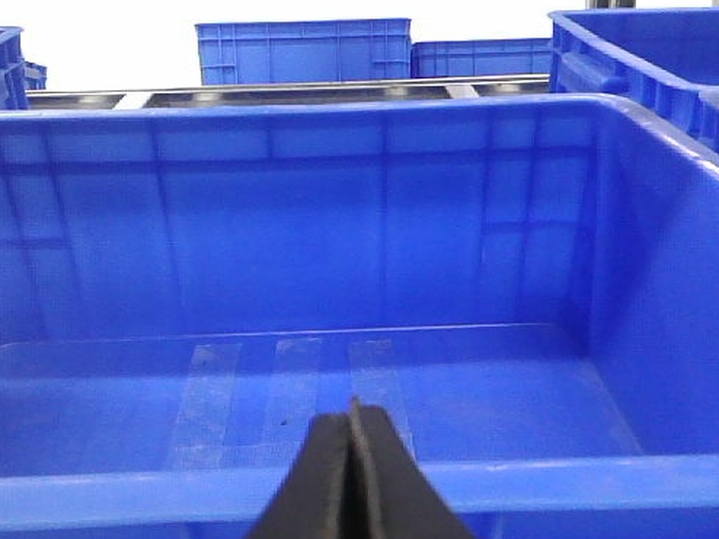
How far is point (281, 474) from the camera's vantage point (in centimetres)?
15.9

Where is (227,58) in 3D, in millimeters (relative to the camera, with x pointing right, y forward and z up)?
(-218, 1180, 348)

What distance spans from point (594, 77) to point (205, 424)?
15.07 inches

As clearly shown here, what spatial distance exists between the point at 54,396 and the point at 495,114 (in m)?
0.31

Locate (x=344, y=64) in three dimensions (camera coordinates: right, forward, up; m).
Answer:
(-0.026, 1.194, 0.342)

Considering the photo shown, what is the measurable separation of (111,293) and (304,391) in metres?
0.14

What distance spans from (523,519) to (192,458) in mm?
243

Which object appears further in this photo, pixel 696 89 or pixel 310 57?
pixel 310 57

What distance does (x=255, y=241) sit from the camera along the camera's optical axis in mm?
444

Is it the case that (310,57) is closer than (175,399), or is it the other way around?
(175,399)

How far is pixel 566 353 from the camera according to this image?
448mm

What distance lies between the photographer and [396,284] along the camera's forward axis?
0.46 meters

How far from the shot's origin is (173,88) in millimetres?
975

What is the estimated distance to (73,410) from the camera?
1.356 ft

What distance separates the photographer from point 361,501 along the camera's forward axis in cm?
9.0

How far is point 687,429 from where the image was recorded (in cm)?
33.2

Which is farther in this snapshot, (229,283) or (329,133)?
(229,283)

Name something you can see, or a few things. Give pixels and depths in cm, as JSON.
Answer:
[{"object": "box", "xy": [210, 493], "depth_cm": 15.6}]
